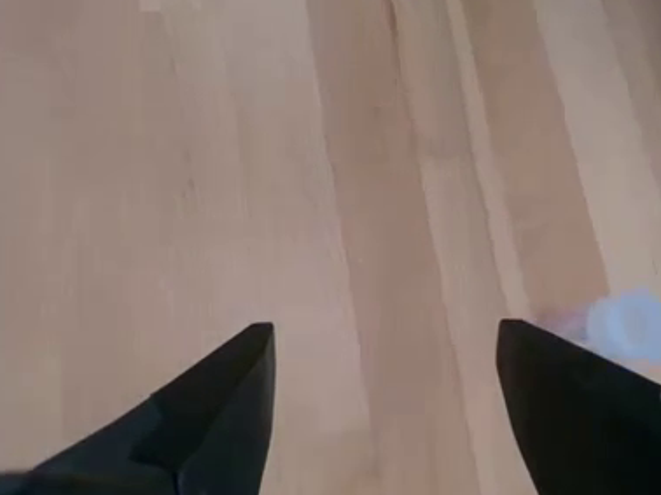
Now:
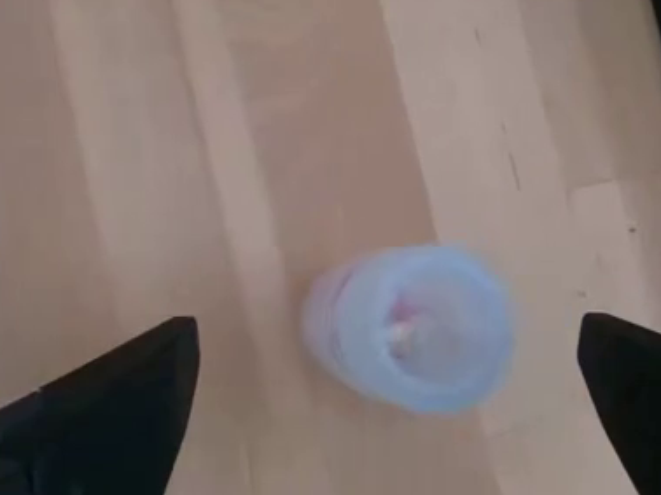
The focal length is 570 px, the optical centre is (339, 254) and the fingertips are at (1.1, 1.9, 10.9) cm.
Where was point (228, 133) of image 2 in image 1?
[504, 241]
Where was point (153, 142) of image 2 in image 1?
[468, 245]
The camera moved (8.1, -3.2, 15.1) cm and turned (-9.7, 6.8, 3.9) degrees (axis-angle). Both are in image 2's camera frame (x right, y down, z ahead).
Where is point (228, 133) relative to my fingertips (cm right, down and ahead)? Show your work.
Same point in image 1: (504, 241)
Lens distortion: small
Corrected for the turn = (504, 241) rotated by (9.7, -6.8, -3.9) degrees = (431, 136)
Disparity in x = 431 - 228 = 203 px
Pixels from centre = 431 - 339 = 92 px
Depth = (focal length × move right - pixels from centre × move ahead) / disparity = (570 × 8.1 - 92 × 15.1) / 203 = (4617 - 1389.2) / 203 = 3227.8 / 203 = 15.9 cm
Right of the camera = (x - centre x) × depth / focal length = (228 - 339) × 15.9 / 570 = -3.1 cm
Down from the camera = (y - centre y) × depth / focal length = (133 - 254) × 15.9 / 570 = -3.4 cm
Offset = (right, down, depth) - fingertips = (-3.1, -3.4, 15.9) - (1.1, 1.9, 10.9) = (-4.2, -5.3, 5.0) cm
Is that point where the fingertips would close? no
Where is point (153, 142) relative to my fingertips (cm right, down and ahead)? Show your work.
Same point in image 1: (468, 245)
Lens distortion: small
Corrected for the turn = (468, 245) rotated by (9.7, -6.8, -3.9) degrees = (396, 142)
Disparity in x = 396 - 153 = 243 px
Pixels from centre = 396 - 339 = 57 px
Depth = (focal length × move right - pixels from centre × move ahead) / disparity = (570 × 8.1 - 57 × 15.1) / 243 = (4617 - 860.7) / 243 = 3756.3 / 243 = 15.5 cm
Right of the camera = (x - centre x) × depth / focal length = (153 - 339) × 15.5 / 570 = -5.1 cm
Down from the camera = (y - centre y) × depth / focal length = (142 - 254) × 15.5 / 570 = -3.0 cm
Offset = (right, down, depth) - fingertips = (-5.1, -3.0, 15.5) - (1.1, 1.9, 10.9) = (-6.2, -4.9, 4.6) cm
Is that point where the fingertips would close? no
